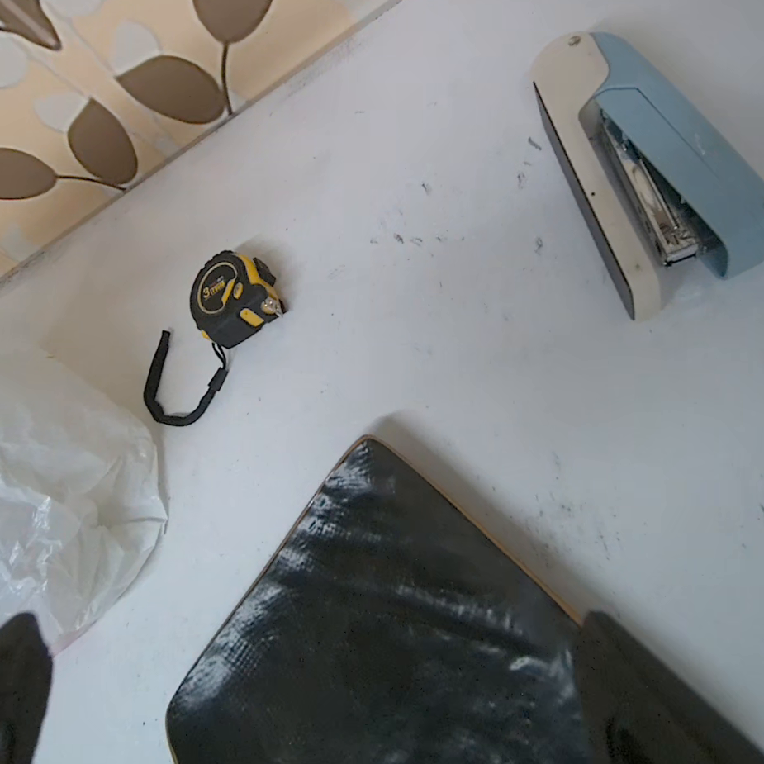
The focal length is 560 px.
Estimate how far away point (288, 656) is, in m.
0.296
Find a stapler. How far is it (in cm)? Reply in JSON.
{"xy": [673, 198], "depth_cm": 25.9}
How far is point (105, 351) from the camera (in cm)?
51.6
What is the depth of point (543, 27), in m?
0.372
